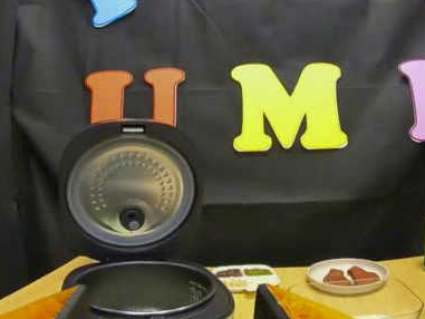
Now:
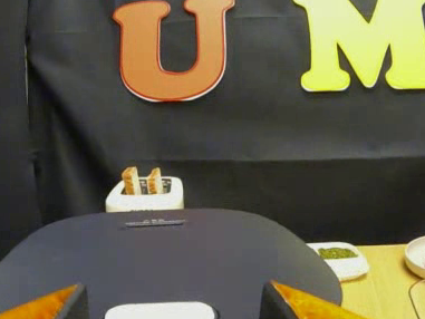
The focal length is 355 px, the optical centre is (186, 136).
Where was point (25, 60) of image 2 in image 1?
[8, 113]
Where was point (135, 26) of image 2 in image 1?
[103, 92]
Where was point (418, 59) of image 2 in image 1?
[329, 125]
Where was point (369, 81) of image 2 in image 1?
[287, 144]
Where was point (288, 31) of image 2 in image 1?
[225, 103]
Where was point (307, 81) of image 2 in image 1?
[238, 144]
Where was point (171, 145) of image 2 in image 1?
hidden
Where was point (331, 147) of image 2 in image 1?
[255, 194]
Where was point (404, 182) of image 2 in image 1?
[314, 220]
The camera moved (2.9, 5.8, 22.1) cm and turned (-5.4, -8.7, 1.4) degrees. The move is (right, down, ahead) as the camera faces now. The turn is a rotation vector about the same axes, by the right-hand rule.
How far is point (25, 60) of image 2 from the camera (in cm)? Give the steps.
Same point in image 1: (8, 113)
Lens distortion: too large to triangulate
Estimated depth: about 89.1 cm
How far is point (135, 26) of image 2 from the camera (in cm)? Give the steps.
Same point in image 1: (103, 92)
Lens distortion: too large to triangulate
Estimated depth: about 83.9 cm
